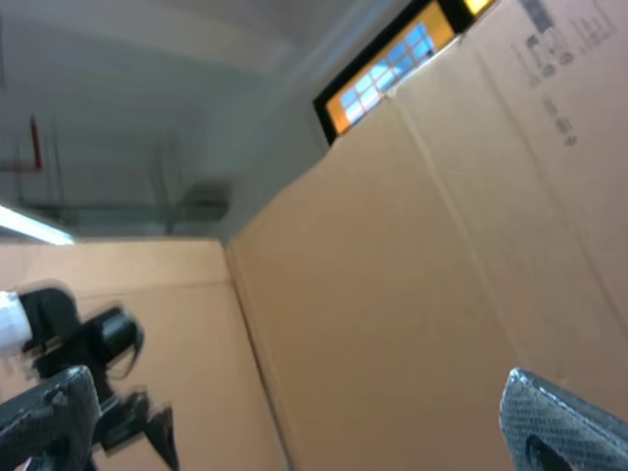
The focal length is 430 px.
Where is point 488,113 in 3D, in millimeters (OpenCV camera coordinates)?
(265, -186, 652)

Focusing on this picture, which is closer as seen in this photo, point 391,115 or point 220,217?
point 391,115

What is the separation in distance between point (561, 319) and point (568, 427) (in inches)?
24.25

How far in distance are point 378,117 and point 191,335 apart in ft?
2.26

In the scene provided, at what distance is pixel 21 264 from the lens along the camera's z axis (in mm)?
891

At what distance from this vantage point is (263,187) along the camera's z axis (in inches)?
127.09

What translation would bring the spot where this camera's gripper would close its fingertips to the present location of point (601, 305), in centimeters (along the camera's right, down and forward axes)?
(38.1, 5.8, 47.5)

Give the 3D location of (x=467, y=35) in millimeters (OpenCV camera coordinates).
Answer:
(238, -310, 664)

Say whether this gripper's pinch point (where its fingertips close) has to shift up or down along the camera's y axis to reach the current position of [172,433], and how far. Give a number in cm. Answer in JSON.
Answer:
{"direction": "down", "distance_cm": 21.8}

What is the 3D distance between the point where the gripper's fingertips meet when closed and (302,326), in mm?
906

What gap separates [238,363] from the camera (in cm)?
109.7

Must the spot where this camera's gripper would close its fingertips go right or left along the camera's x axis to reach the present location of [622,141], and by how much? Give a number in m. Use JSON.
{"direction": "right", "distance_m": 0.389}

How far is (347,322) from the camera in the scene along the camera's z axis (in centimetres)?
88.3

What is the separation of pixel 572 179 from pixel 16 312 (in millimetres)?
706

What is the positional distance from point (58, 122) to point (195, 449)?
235.7cm

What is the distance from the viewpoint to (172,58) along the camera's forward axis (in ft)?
7.71

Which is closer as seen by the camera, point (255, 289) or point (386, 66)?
point (255, 289)

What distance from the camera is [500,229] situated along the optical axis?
2.141 feet

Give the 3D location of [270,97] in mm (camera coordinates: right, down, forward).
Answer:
(-297, -927, 2835)

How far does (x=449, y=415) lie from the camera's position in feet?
2.42

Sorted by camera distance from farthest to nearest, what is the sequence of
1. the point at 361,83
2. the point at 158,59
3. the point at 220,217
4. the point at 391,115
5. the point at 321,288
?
1. the point at 220,217
2. the point at 361,83
3. the point at 158,59
4. the point at 321,288
5. the point at 391,115

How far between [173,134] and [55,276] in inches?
88.97

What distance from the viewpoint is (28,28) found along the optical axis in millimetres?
1930

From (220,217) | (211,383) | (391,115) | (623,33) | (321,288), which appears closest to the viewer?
(623,33)

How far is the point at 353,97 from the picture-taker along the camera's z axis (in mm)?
2588

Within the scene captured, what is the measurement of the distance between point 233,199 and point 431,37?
1962mm
